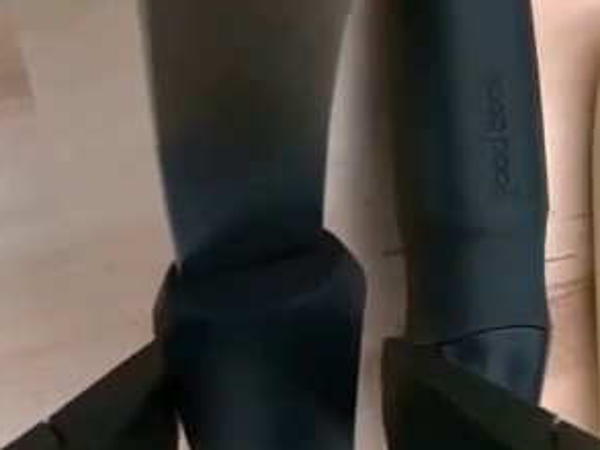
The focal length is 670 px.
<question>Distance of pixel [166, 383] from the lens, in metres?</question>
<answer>0.089</answer>
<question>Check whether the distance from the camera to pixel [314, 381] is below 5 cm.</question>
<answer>no</answer>
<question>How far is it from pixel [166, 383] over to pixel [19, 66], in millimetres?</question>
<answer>73</answer>
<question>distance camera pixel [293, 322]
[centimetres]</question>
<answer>8.9</answer>
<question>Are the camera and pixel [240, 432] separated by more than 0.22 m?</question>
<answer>no</answer>
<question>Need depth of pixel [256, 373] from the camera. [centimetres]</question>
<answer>8.9</answer>
